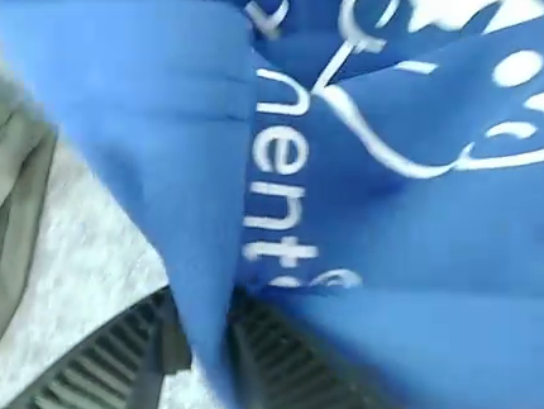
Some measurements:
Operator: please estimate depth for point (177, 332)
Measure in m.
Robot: 0.119 m.
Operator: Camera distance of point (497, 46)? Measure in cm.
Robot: 15.7 cm.
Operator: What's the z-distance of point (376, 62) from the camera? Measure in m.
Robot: 0.156 m.
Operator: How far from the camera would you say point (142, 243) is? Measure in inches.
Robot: 8.0 in.
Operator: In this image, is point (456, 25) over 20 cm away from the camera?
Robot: No.
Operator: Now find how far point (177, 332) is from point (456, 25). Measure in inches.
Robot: 4.1 in.
